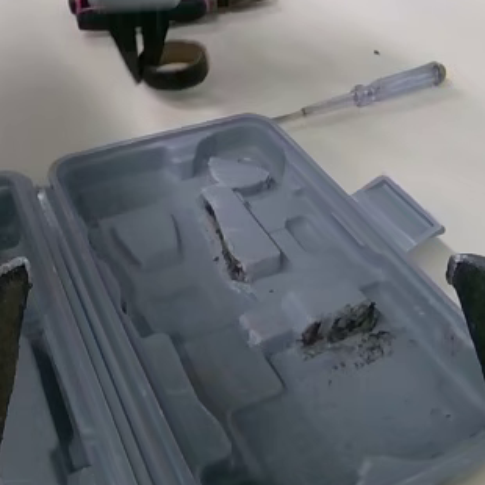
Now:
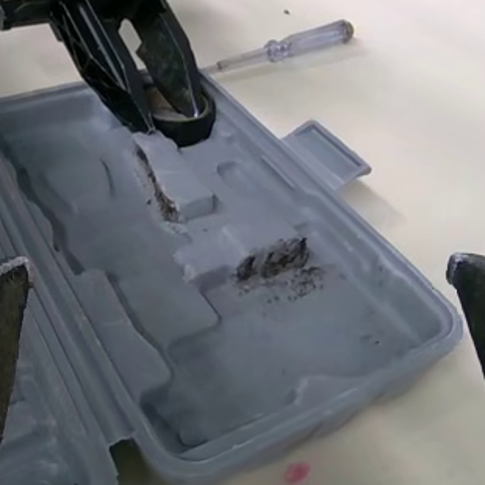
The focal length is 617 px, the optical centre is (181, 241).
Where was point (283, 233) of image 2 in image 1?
[351, 298]
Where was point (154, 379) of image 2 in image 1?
[215, 453]
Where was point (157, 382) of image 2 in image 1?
[218, 456]
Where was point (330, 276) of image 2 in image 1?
[400, 341]
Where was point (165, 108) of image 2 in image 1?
moved
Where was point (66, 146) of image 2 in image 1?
[140, 200]
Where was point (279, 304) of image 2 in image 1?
[345, 371]
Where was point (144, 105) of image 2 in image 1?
moved
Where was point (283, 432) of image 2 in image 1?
out of view
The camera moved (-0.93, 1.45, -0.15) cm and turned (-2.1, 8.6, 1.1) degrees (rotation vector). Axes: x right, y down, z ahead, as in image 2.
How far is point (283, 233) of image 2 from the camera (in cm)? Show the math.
Same point in image 1: (351, 298)
Lens distortion: small
Corrected for the turn = (351, 298) rotated by (2.1, -8.6, -1.1) degrees = (255, 272)
Disparity in y = 272 - 233 = 39 px
Pixels from centre = 272 - 241 = 31 px
Depth = (focal length * move down - pixels from centre * move ahead) / disparity = (617 * 1.45 - 31 * (-0.15)) / 39 = (894.65 - (-4.65)) / 39 = 899.3 / 39 = 23.1 cm
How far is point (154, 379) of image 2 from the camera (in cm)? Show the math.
Same point in image 1: (215, 453)
Lens distortion: small
Corrected for the turn = (215, 453) rotated by (2.1, -8.6, -1.1) degrees = (126, 429)
Disparity in y = 429 - 379 = 50 px
Pixels from centre = 429 - 241 = 188 px
Depth = (focal length * move down - pixels from centre * move ahead) / disparity = (617 * 1.45 - 188 * (-0.15)) / 50 = (894.65 - (-28.2)) / 50 = 922.85 / 50 = 18.5 cm
